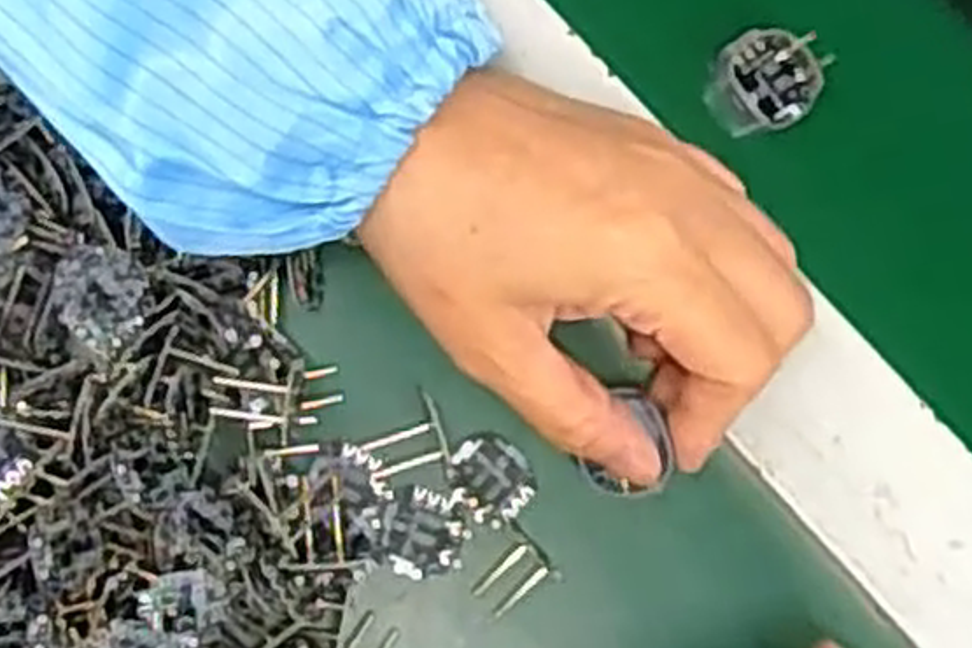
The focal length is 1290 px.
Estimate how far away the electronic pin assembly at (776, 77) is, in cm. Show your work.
Edge pixels: (706, 84), (827, 83)
Actual size ≈ 3.6 cm
Size in the image = √((827 − 706)² + (84 − 83)²) = 121 px
Distance = focal length × actual size / size in the image = 1290 × 3.6 / 121 = 38.4 cm
